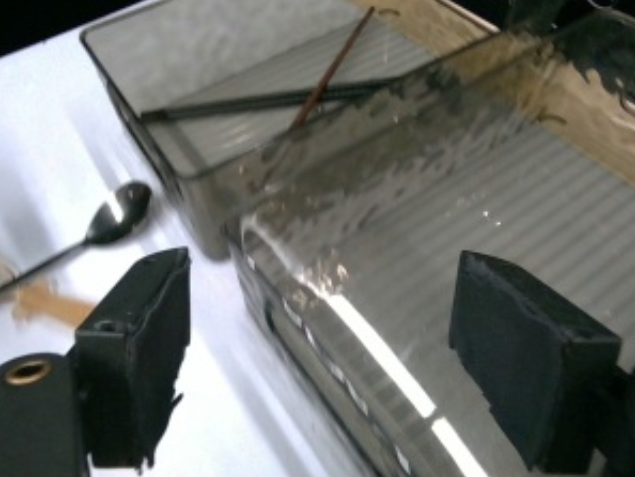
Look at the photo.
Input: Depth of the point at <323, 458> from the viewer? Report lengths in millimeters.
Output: ~213 millimeters
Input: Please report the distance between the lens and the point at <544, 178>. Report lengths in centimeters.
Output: ~30.8 centimeters
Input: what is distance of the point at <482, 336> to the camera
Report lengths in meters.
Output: ~0.092 meters
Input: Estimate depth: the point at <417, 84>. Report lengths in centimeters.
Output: ~25.9 centimeters
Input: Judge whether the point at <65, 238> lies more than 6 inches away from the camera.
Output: yes
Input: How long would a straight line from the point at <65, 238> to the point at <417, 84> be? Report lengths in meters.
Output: ~0.232 meters
